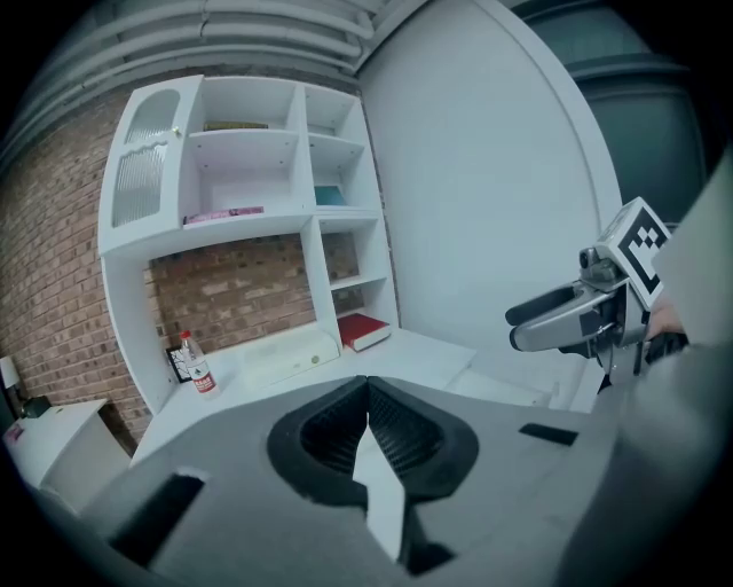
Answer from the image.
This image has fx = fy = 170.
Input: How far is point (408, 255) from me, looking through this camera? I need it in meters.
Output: 1.056 m.
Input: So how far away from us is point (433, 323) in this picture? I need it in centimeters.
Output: 101.1 cm.
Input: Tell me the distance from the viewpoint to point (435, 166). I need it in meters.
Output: 0.743 m.
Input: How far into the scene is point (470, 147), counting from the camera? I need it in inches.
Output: 22.7 in.
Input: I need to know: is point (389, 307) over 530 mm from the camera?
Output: Yep.
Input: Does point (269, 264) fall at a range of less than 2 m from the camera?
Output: Yep.
